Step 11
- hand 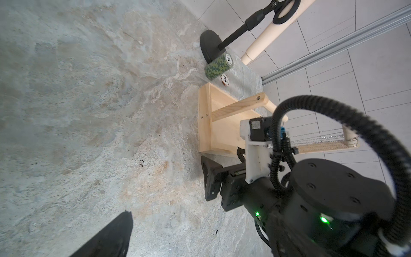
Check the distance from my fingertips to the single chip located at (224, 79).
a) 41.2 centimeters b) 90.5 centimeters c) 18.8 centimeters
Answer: a
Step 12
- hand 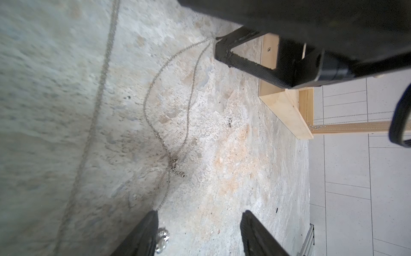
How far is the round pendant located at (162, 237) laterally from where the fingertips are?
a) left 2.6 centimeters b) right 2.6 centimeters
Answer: a
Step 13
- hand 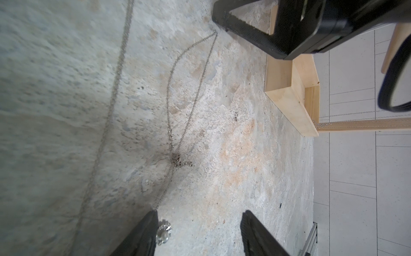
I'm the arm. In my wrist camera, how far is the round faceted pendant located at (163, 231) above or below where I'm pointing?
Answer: down 1.7 centimeters
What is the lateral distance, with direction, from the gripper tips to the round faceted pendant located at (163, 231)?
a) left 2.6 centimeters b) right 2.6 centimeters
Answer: a
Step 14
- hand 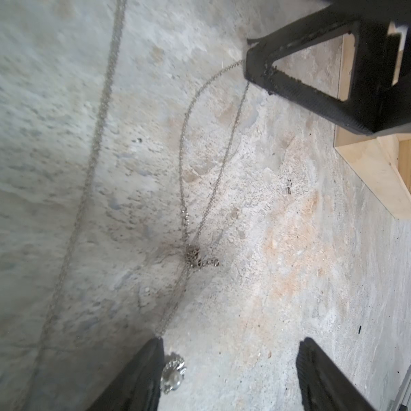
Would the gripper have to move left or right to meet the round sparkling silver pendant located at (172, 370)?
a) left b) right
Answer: a
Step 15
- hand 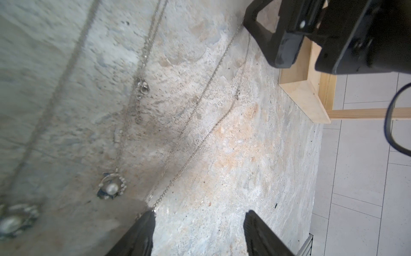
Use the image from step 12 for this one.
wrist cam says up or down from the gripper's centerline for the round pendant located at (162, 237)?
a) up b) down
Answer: b
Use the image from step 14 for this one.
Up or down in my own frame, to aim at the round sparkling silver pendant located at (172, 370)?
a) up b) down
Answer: b
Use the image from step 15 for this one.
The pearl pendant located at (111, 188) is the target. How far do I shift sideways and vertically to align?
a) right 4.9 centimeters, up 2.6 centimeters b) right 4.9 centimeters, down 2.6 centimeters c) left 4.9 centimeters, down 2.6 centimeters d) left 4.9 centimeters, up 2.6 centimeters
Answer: d
